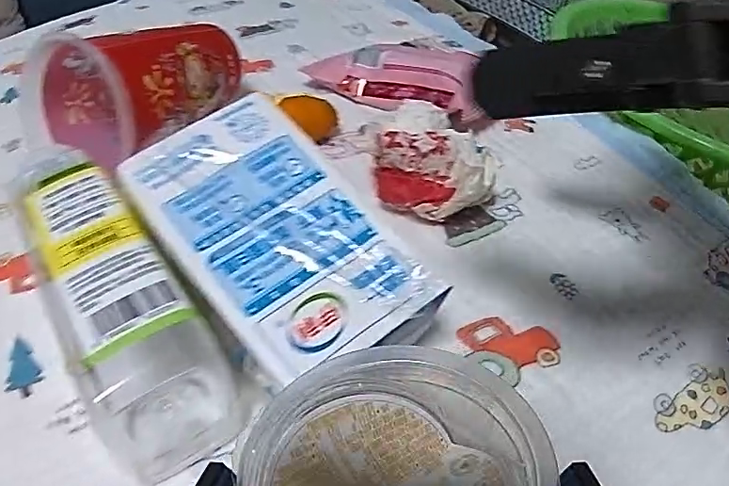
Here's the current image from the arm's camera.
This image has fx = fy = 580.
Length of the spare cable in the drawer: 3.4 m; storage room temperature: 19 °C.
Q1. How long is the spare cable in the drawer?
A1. The spare cable in the drawer is 3.4 m long.

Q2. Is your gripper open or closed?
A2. My gripper looks open, with its two dark tips far apart at the bottom edge of the view.

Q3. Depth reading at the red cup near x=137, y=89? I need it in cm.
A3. 24.0 cm

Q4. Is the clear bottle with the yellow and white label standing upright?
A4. No, the bottle is lying on its side.

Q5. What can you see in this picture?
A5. A clear bottle, a red cup on its side, a blue and white packet, a pink packet, a crumpled red and white wrapper, a small orange object and a clear round tub are on a white cloth with colourful cartoon prints, with a black arm-like object and something green near the top right.

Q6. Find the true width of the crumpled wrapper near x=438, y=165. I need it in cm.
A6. 5.4 cm

